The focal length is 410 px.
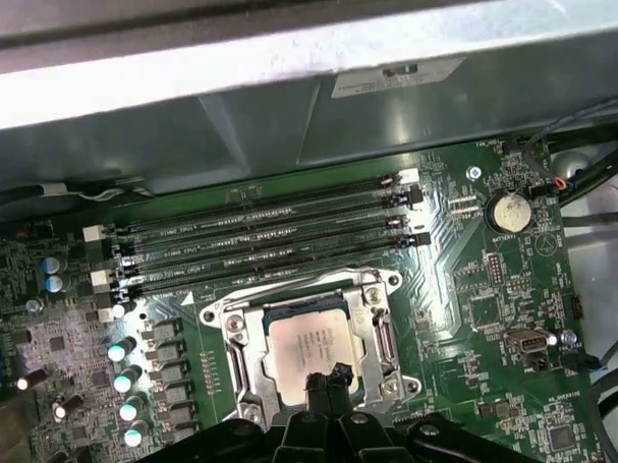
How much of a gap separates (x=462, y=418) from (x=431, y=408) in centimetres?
1.8

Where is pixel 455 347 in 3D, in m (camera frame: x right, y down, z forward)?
(0.077, 0.061, 0.212)

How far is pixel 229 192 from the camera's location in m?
0.202

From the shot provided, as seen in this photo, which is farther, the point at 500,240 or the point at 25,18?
the point at 500,240

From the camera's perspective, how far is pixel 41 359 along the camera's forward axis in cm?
19.5

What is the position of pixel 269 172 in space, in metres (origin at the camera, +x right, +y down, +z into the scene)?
(-0.020, -0.029, 0.199)

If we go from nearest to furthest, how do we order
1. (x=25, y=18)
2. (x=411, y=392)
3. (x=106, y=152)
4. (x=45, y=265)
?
(x=25, y=18), (x=106, y=152), (x=45, y=265), (x=411, y=392)

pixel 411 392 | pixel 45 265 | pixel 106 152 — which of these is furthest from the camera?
pixel 411 392

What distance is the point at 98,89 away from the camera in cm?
5.3

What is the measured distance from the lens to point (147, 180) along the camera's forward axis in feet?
0.578

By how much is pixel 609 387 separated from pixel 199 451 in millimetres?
197

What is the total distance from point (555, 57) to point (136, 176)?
0.151m

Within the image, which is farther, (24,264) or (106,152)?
(24,264)

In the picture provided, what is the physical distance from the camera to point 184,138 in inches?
4.79

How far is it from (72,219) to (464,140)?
0.655ft

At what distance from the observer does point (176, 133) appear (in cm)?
11.6

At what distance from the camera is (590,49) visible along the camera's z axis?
10.4cm

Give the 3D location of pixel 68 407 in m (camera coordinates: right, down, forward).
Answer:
(-0.114, 0.084, 0.187)

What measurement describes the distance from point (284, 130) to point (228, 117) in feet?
0.082

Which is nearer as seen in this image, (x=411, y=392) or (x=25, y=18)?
(x=25, y=18)

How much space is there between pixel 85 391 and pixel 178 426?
5.0 centimetres

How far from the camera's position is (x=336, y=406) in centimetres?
12.3

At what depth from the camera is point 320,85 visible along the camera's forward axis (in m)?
0.094
